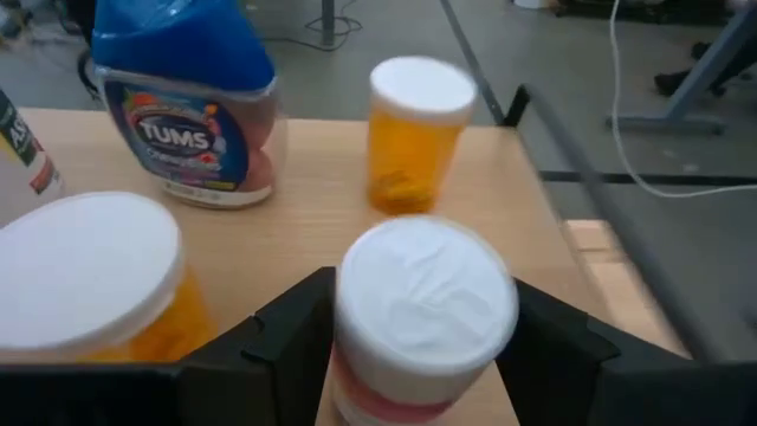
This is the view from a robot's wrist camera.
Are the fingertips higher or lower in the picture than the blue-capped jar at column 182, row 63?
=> In the picture, the fingertips appear lower than the blue-capped jar at column 182, row 63.
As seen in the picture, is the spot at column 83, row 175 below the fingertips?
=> No.
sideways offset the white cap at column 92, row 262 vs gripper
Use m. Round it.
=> Close to 0.08 metres to the left.
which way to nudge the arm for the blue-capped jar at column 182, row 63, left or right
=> It's left for the blue-capped jar at column 182, row 63.
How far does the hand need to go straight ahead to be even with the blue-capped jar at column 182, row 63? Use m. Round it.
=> 0.05 metres more.
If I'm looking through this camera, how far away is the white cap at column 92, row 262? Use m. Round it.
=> Looks like 0.09 metres.
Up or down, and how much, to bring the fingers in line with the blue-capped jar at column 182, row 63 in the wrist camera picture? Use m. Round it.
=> Nudge it 0.06 metres up.
